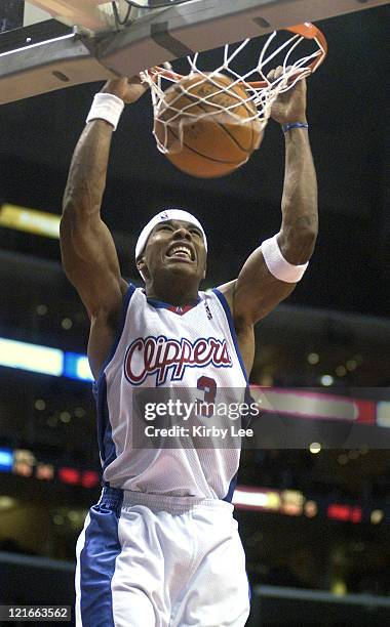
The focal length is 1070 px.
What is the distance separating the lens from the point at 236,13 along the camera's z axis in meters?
2.81

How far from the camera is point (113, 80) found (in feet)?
10.8

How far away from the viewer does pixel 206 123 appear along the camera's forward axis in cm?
308

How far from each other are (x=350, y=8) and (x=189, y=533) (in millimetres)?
1479

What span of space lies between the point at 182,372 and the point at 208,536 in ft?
1.59

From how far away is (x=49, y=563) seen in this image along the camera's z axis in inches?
284

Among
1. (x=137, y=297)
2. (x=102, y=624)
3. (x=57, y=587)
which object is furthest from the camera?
(x=57, y=587)

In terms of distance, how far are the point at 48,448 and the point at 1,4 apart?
4905mm

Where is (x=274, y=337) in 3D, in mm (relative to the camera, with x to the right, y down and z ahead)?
(620, 188, 8320)

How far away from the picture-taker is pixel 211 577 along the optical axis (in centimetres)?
293

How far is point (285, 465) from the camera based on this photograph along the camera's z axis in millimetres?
7965

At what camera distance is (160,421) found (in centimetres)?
305

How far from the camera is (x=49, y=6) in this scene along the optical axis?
9.59 ft

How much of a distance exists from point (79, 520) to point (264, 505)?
4.42ft

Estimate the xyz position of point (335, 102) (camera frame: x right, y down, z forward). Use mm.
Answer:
(1037, -1561, 7902)

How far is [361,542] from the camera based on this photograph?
7910mm

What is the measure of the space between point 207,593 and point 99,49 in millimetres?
1541

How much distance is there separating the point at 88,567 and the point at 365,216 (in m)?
5.50

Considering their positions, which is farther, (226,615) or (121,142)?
(121,142)

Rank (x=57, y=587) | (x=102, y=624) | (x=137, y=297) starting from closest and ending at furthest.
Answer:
(x=102, y=624), (x=137, y=297), (x=57, y=587)

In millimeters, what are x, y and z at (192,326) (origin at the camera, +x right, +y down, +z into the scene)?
(-8, 39, 3266)

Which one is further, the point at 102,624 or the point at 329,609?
the point at 329,609

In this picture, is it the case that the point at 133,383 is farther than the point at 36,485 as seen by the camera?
No
